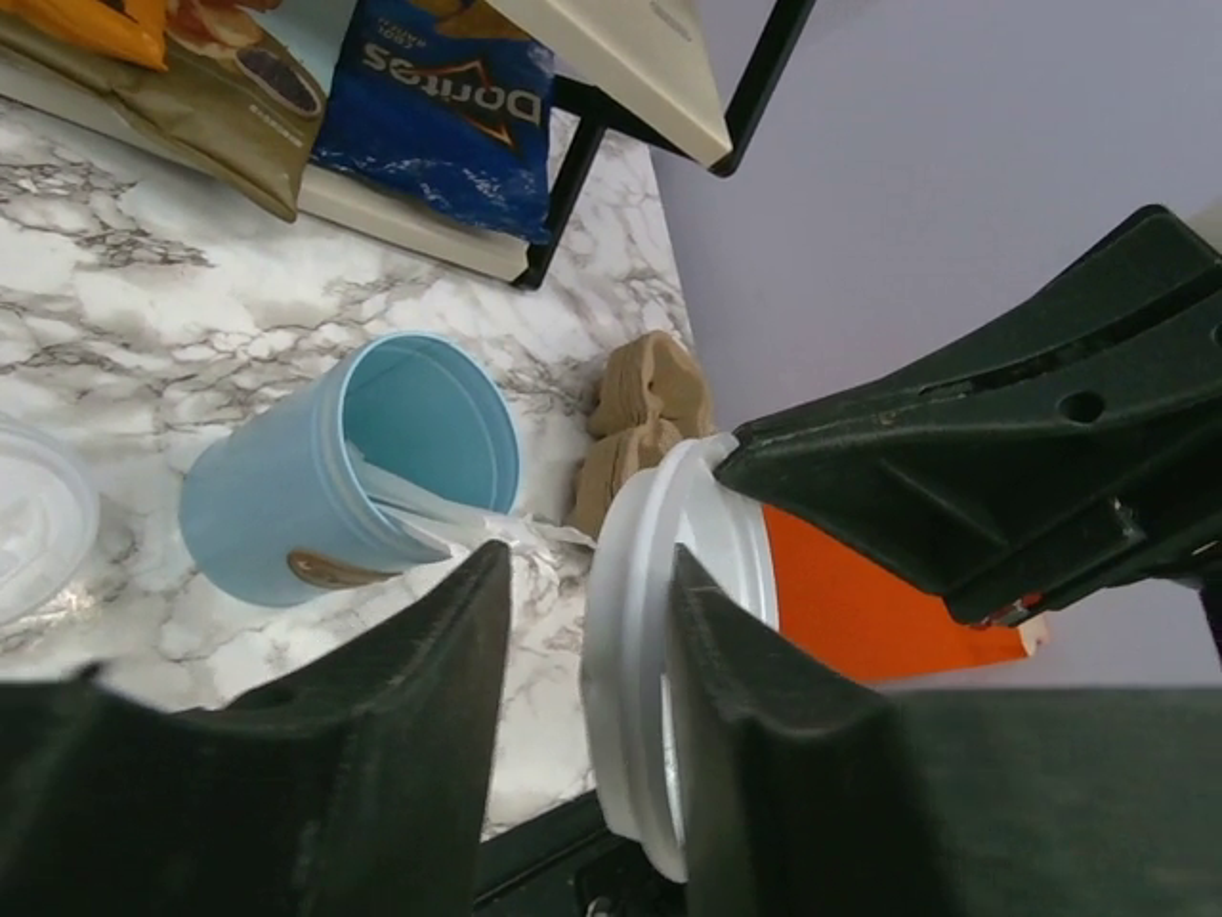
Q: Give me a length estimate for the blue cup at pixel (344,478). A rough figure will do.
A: 7 inches.
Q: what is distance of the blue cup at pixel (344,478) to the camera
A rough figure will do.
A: 12 inches.
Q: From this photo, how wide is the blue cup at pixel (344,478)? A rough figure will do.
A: 4 inches.
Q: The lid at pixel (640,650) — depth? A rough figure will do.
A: 5 inches.
